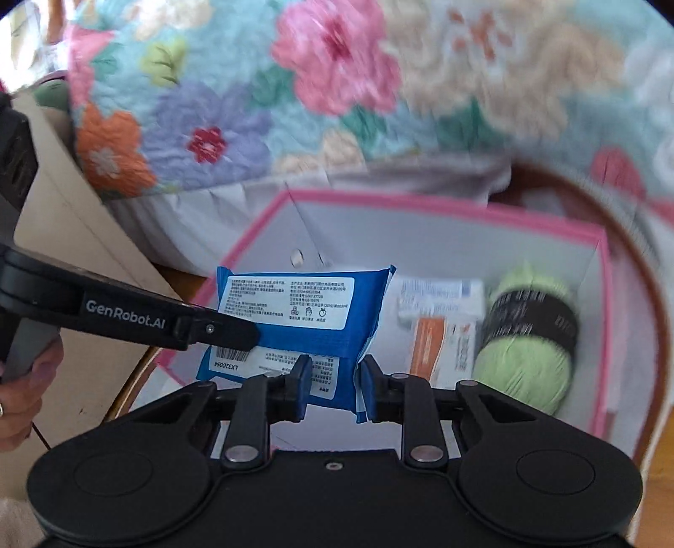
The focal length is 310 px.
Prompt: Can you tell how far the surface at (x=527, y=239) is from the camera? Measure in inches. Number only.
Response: 7.7

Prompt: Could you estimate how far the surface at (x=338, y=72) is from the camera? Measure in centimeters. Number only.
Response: 22.9

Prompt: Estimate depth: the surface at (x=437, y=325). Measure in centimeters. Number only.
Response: 24.1

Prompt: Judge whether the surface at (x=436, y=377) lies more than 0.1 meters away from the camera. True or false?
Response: true

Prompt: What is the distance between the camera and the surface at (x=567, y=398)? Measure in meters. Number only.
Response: 0.157

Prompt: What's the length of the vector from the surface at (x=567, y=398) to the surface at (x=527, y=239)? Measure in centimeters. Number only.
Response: 11.6

